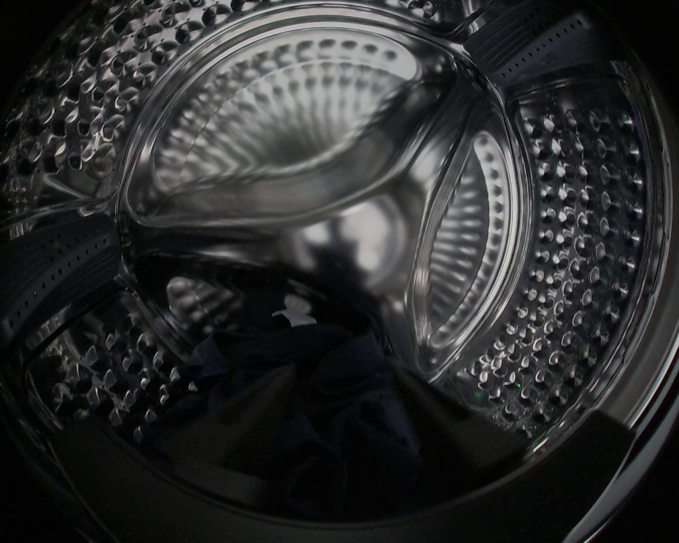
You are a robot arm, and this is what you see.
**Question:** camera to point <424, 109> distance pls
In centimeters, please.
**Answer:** ~12.0 cm

